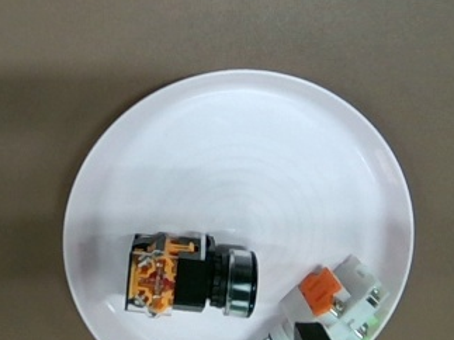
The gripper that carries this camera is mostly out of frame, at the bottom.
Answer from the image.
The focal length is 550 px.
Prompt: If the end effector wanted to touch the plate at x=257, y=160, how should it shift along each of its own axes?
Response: 6.0 centimetres right, 3.1 centimetres up, 13.5 centimetres forward

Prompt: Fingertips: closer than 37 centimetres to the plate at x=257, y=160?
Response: Yes

